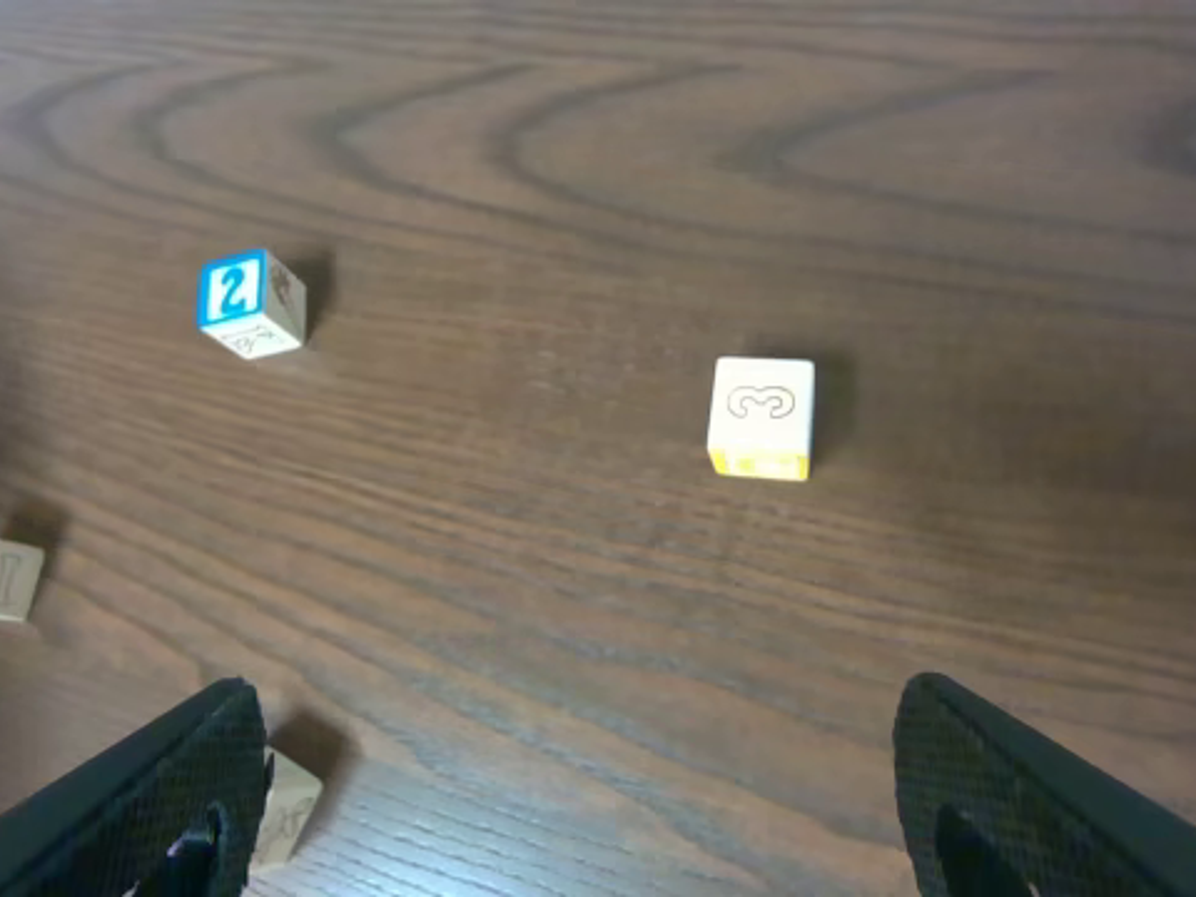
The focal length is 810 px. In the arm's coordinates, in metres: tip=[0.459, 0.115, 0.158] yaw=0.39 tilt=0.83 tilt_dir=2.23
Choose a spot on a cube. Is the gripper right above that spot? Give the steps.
Cube: pixel (761, 412)
Going straight down, the gripper lands at: (719, 751)
Offset right in the image ≈ 0.021 m
Offset up in the image ≈ 0.095 m
Image right, in the arm's axes = (cos(yaw), sin(yaw)) = (cos(0.39), sin(0.39)) = (0.925, 0.380)
Image up, in the arm's axes = (-sin(yaw), cos(yaw)) = (-0.380, 0.925)
Move = offset right * image right + offset up * image up = 0.021 * (0.925, 0.380) + 0.095 * (-0.380, 0.925) = (-0.017, 0.096) m
Goal = tip + move = (0.459, 0.115) + (-0.017, 0.096) = (0.442, 0.211) m
Distance to move = sqrt((-0.017)^2 + 0.096^2) = 0.097 m
Lined up (within 0.02 m)? 0.097 >= 0.02, so no
